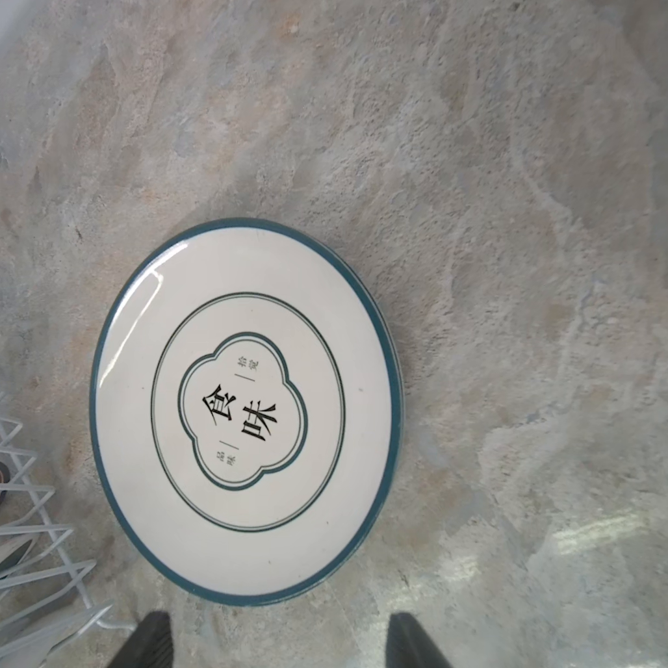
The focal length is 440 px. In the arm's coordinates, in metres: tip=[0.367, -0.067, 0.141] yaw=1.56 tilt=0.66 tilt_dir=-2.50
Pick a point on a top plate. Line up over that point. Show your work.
Top plate: at (248, 383)
Spot straight below the gripper: (373, 523)
Offset right in the picture ≈ -0.068 m
Offset up in the picture ≈ 0.057 m
Picture right, in the arm's axes = (cos(yaw), sin(yaw)) = (cos(1.56), sin(1.56)) = (0.011, 1.000)
Picture up, in the arm's axes = (-sin(yaw), cos(yaw)) = (-1.000, 0.011)
Move = offset right × picture right + offset up × picture up = -0.068 × (0.011, 1.000) + 0.057 × (-1.000, 0.011) = (-0.058, -0.067) m
Goal = tip + move = (0.367, -0.067) + (-0.058, -0.067) = (0.309, -0.134) m
Length of the move = √((-0.058)² + (-0.067)²) = 0.089 m
Lined up before moving (within 0.02 m)? 0.089 ≥ 0.02, so no
